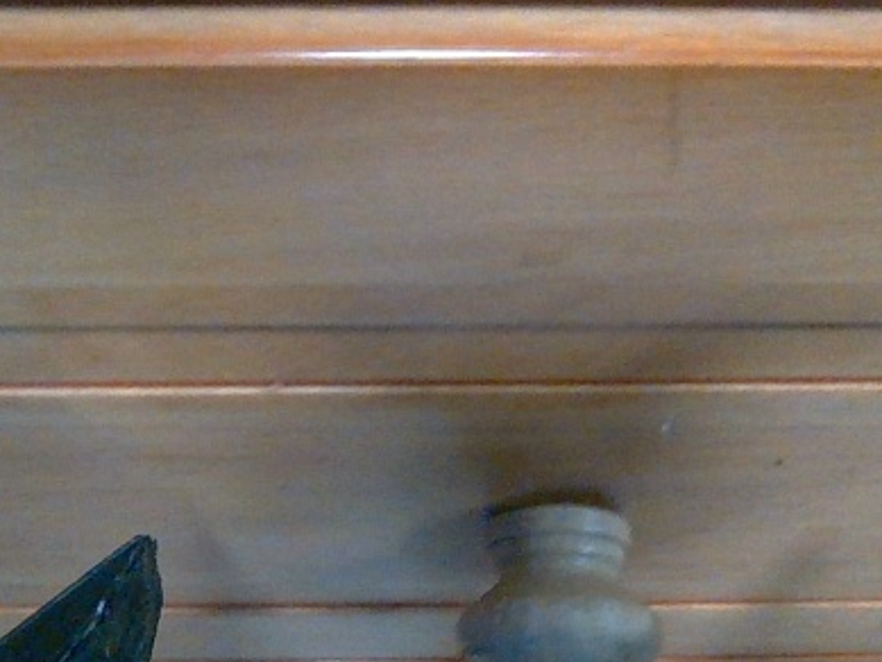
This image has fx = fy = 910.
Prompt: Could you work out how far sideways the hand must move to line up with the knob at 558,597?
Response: 0.6 centimetres right

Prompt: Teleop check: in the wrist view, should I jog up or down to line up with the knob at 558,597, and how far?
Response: 0.4 centimetres down

